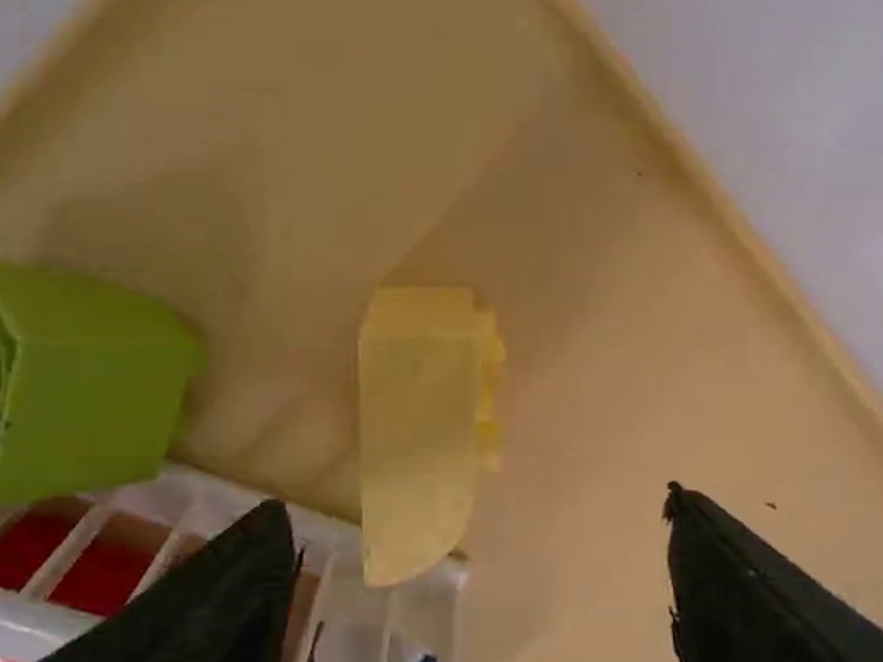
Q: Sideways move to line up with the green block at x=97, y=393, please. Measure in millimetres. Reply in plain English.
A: The lateral offset of the green block at x=97, y=393 from the gripper fingertips is 68 mm left.
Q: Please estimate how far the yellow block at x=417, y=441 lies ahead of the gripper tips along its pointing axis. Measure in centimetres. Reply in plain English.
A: The approach-axis offset between the TCP and the yellow block at x=417, y=441 is 1.9 cm.
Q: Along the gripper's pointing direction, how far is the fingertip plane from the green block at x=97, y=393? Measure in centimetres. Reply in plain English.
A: The remaining forward travel before the fingers are even with the green block at x=97, y=393 is 2.2 cm.
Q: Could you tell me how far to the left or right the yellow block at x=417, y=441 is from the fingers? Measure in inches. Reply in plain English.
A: Taken left-right from the claw, the yellow block at x=417, y=441 is located 0.5 in left.
